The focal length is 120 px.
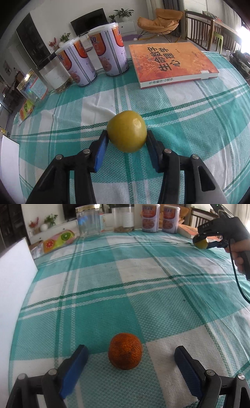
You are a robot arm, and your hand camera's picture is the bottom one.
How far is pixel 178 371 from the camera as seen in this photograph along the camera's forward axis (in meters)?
0.096

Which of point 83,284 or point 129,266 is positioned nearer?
point 83,284

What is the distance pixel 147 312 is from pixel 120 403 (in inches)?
4.12

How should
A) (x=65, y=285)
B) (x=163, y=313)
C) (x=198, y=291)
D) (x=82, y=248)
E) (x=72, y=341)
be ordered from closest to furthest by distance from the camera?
1. (x=72, y=341)
2. (x=163, y=313)
3. (x=198, y=291)
4. (x=65, y=285)
5. (x=82, y=248)

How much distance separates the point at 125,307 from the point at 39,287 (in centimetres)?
18.0

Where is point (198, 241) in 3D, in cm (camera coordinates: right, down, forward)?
(21.0, -19.2, 27.4)

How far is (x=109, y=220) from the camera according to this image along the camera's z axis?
2079mm

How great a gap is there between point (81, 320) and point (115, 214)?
412mm

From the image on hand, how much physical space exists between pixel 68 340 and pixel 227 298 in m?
0.253

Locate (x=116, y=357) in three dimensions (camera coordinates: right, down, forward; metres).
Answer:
(-0.007, 0.040, 0.088)

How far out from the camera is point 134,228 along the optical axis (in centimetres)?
40.0

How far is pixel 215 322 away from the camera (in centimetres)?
12.9

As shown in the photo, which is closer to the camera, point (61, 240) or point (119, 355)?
point (119, 355)

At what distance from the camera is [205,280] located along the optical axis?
0.189m

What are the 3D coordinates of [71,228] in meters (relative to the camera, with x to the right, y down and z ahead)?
(-1.133, -1.645, 1.998)

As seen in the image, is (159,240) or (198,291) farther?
(159,240)

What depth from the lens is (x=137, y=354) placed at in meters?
0.090

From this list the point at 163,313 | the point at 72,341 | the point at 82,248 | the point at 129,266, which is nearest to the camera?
the point at 72,341

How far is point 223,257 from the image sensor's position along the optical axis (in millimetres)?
286

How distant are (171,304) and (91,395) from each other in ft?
0.459

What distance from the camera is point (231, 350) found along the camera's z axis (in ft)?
0.326

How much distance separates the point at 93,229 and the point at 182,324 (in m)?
0.405

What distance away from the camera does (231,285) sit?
0.185 meters
